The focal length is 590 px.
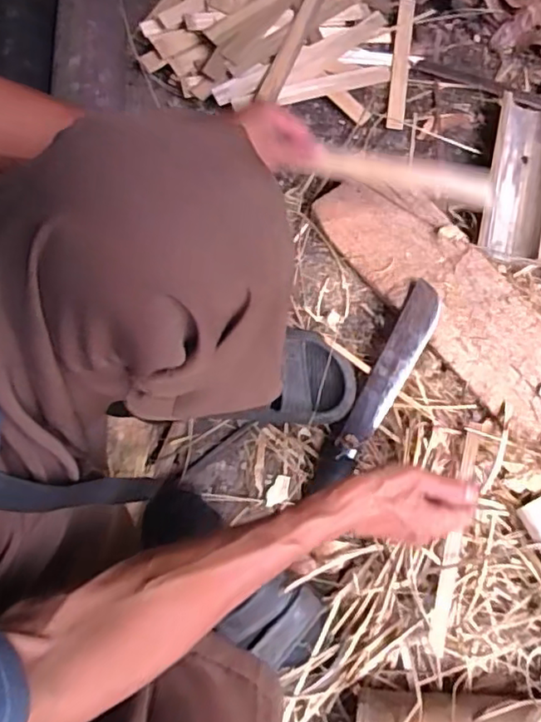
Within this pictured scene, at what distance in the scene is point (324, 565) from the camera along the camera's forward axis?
67.1 centimetres

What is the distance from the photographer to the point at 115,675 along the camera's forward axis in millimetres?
380

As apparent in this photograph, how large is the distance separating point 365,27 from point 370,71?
68 millimetres

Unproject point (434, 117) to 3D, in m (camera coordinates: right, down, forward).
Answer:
(0.224, -0.331, 0.755)

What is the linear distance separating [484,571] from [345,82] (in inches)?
24.87

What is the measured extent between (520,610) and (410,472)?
225mm

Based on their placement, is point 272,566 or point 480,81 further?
point 480,81

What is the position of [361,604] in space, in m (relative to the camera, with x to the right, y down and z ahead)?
(0.100, 0.255, 0.663)

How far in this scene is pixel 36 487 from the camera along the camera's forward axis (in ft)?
1.384

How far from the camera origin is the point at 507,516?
24.37 inches

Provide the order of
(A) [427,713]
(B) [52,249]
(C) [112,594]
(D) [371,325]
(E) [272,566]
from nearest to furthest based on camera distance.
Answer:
(B) [52,249] < (C) [112,594] < (E) [272,566] < (A) [427,713] < (D) [371,325]

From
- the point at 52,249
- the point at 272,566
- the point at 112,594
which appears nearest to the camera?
the point at 52,249

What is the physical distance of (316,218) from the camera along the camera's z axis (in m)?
0.719

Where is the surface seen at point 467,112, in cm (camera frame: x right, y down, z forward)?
(26.9, -33.8, 75.1)

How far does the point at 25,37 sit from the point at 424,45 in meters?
0.535

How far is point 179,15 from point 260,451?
1.955 feet

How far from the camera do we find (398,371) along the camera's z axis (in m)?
0.673

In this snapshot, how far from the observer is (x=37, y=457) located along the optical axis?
0.430 metres

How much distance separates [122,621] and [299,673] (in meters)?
0.319

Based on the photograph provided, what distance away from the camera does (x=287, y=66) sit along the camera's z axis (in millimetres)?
772

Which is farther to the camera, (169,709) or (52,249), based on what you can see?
(169,709)

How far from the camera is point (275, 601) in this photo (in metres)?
0.646
